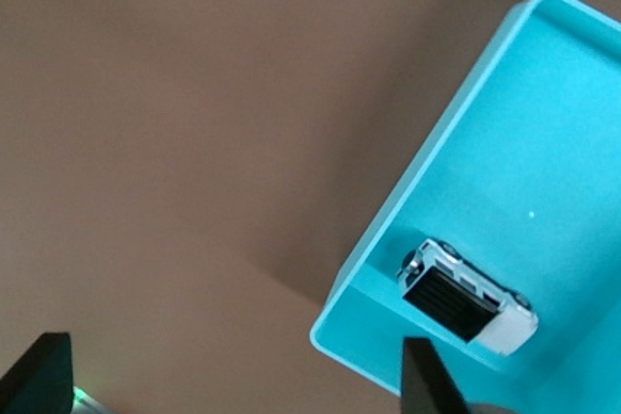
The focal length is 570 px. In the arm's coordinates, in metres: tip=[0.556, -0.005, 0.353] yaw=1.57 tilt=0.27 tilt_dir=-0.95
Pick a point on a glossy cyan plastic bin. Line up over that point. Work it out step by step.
Glossy cyan plastic bin: at (576, 167)
Going straight down, the gripper lands at: (351, 105)
Gap right in the image ≈ 0.191 m
Gap up in the image ≈ -0.047 m
Image right, in the arm's axes = (cos(yaw), sin(yaw)) = (cos(1.57), sin(1.57)) = (0.001, 1.000)
Image up, in the arm's axes = (-sin(yaw), cos(yaw)) = (-1.000, 0.001)
Move = gap right × image right + gap up × image up = 0.191 × (0.001, 1.000) + (-0.047) × (-1.000, 0.001) = (0.047, 0.191) m
Target = tip + move = (0.556, -0.005) + (0.047, 0.191) = (0.603, 0.186) m
Distance to move = √(0.047² + 0.191²) = 0.197 m
Lined up before moving (within 0.02 m)? 0.197 ≥ 0.02, so no
